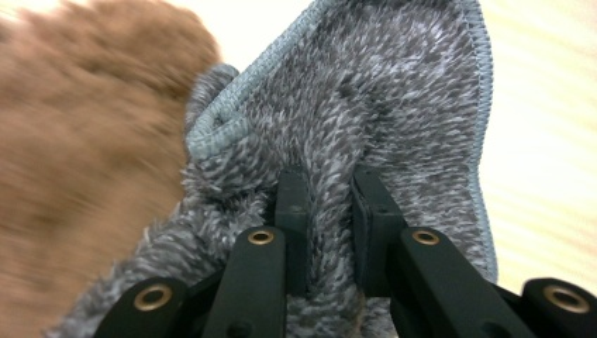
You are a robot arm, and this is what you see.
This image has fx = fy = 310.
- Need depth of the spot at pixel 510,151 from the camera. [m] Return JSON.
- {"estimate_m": 0.204}
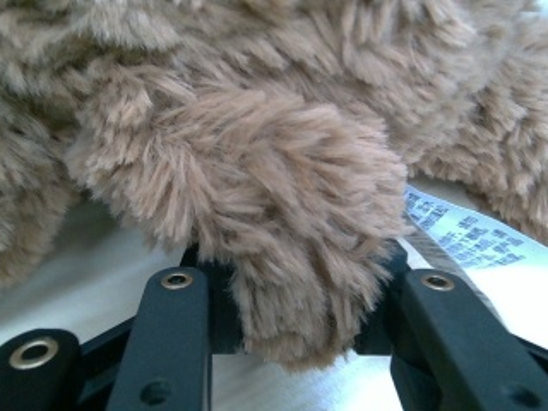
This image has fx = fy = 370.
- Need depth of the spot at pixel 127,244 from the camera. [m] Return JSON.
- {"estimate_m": 0.123}
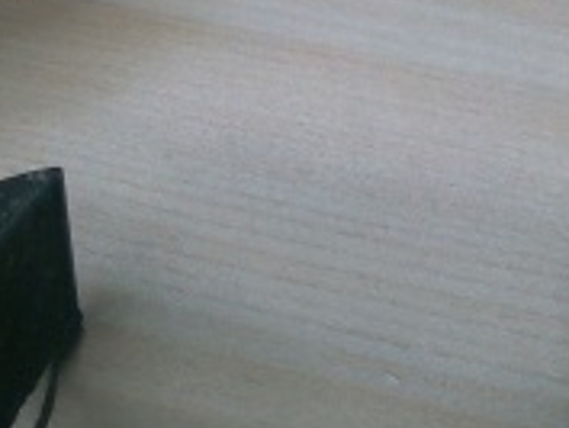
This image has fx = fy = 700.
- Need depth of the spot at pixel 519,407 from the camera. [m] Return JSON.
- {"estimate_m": 0.096}
